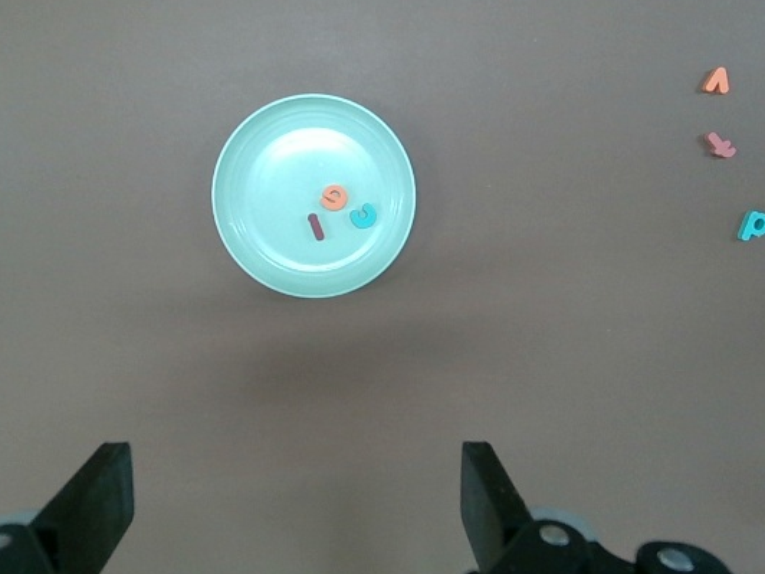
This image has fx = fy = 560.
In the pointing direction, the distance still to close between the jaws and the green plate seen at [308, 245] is forty centimetres.
